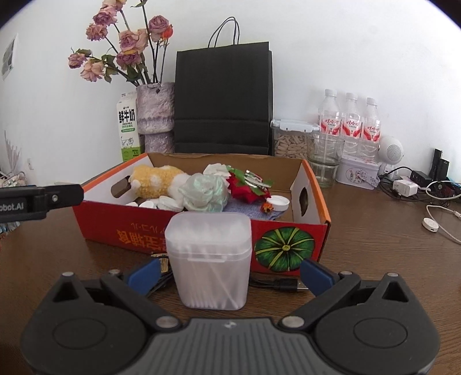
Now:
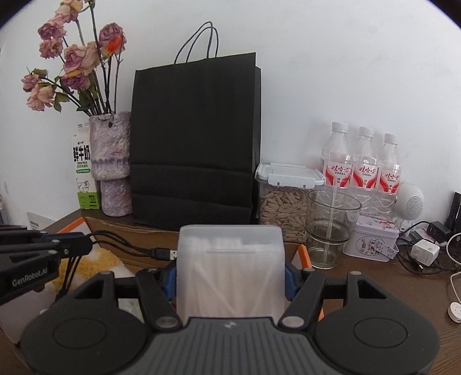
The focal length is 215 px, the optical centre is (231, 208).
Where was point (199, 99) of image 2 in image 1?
[229, 73]
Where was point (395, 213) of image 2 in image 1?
[380, 159]
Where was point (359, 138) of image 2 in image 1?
[346, 101]
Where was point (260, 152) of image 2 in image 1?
[272, 111]
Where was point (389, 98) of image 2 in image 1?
[371, 71]
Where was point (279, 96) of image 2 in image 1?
[285, 71]
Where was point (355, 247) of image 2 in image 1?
[345, 176]
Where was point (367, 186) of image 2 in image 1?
[354, 135]
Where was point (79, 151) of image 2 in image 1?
[125, 114]
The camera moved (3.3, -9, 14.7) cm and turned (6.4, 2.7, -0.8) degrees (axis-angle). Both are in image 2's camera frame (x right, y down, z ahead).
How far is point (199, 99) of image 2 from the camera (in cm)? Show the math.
Match in image 1: (229, 73)
Lens distortion: too large to triangulate
Depth ≈ 33.2 cm
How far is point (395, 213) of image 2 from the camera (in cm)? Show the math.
Match in image 1: (380, 159)
Lens distortion: too large to triangulate
Depth ≈ 37.3 cm
